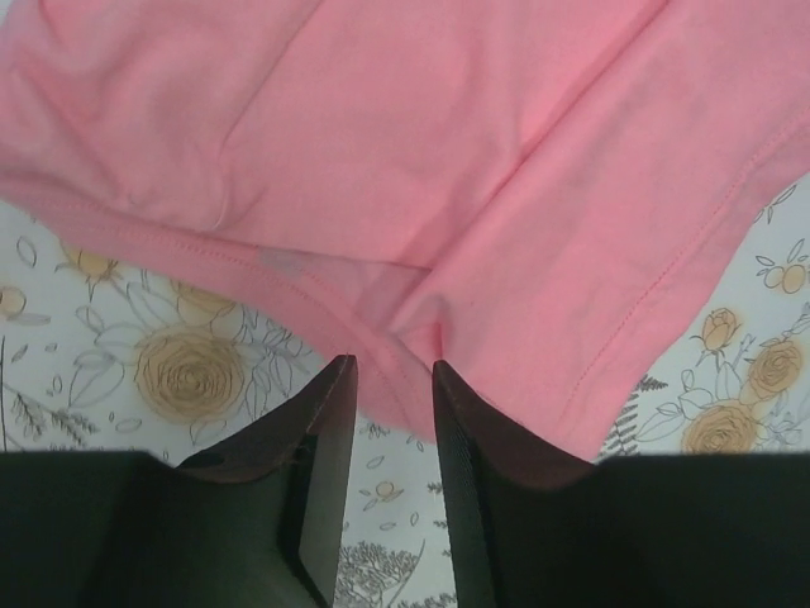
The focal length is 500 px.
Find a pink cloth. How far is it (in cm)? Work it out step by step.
Position in the image: (504, 189)
Edge pixels: (52, 228), (746, 228)
Span in the image = 746 - 52 = 694 px
True span: about 25.3 cm
Depth = focal length * true span / span in the image = 500 * 25.3 / 694 = 18.2 cm
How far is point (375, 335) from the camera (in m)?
0.19
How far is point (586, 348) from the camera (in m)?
0.20
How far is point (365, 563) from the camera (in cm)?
22.1
